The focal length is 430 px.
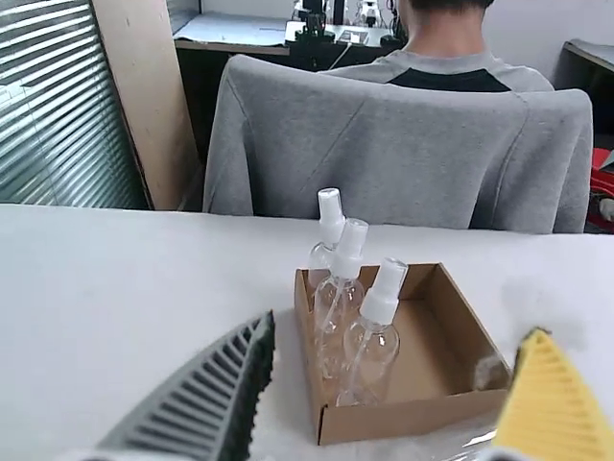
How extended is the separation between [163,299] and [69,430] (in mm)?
151

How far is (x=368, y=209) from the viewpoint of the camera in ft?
1.90

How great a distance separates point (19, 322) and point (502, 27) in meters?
2.38

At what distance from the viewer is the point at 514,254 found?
55.8 centimetres

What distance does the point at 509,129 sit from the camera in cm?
52.4

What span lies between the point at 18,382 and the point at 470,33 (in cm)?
67.1

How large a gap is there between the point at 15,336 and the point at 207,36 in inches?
51.75

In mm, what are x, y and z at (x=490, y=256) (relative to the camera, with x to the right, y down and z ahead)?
(231, 33, 550)

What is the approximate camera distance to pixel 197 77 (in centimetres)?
156.8

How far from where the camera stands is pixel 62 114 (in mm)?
946

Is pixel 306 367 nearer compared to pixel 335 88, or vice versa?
pixel 306 367

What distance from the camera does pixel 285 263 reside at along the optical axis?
1.698ft

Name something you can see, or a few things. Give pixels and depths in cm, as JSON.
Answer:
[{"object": "brown cardboard box", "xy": [437, 379], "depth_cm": 38.9}]

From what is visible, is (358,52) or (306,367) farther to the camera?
(358,52)

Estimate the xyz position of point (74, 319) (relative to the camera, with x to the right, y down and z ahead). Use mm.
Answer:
(-229, 86, 424)

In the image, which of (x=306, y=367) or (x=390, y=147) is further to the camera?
(x=390, y=147)

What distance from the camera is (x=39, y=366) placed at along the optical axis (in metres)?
0.38

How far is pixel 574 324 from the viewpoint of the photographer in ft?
1.51
